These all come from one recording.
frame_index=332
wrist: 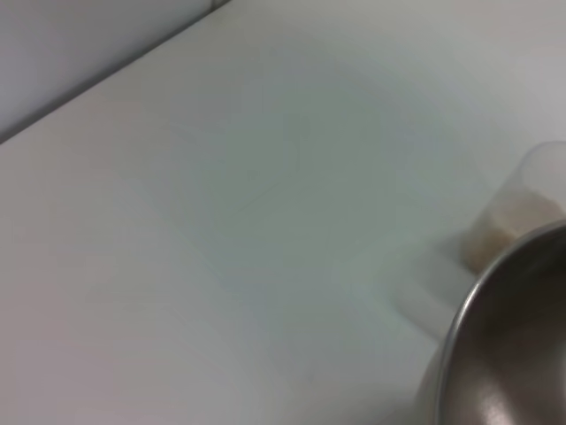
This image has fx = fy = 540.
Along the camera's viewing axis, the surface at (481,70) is 0.458m out.
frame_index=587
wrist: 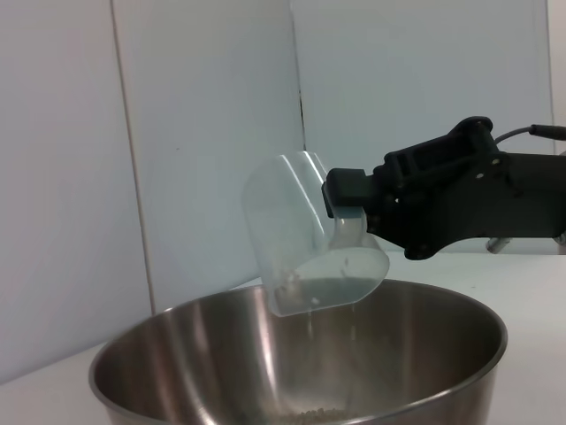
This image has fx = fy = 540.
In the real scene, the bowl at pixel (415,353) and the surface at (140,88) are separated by 0.462m, point to point.
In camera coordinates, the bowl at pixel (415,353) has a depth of 0.352m.
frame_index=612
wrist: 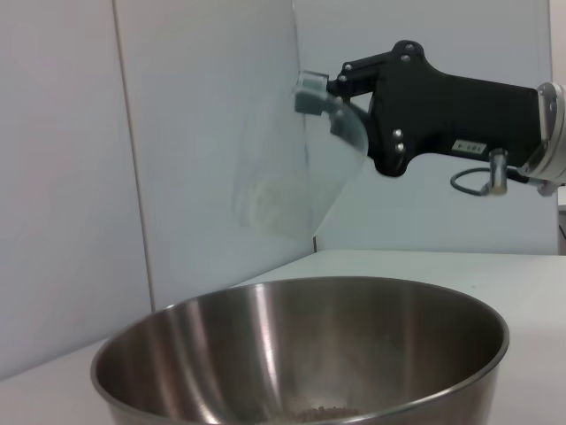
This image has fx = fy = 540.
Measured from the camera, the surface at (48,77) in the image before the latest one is 0.557m away.
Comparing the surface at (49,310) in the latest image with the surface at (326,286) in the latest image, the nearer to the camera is the surface at (326,286) in the latest image.
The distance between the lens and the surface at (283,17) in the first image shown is 0.447m.
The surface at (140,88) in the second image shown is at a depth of 0.651m.
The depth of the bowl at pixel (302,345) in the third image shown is 0.397m.
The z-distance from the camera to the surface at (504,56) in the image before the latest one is 0.757m.
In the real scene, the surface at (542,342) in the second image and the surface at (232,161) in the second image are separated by 0.474m, point to point.
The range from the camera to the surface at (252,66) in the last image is 0.822m.
